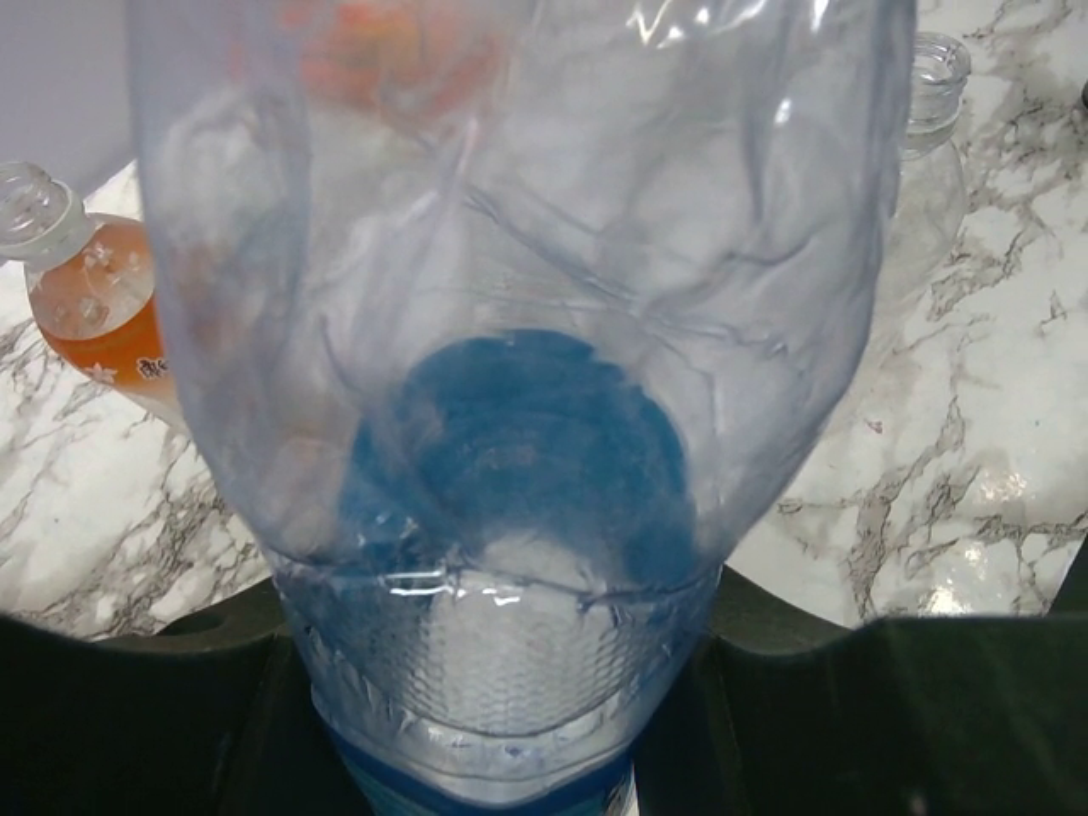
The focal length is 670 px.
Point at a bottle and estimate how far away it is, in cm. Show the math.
Position in the image: (89, 267)
Opposite edges: (31, 307), (153, 283)
Apparent size = sqrt((153 - 31)^2 + (307 - 283)^2) = 124 px
Real size: about 4.3 cm
Distance from the camera = focal length * real size / apparent size = 670 * 4.3 / 124 = 23.2 cm
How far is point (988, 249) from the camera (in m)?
0.405
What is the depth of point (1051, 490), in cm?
33.8
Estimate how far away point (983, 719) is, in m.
0.031
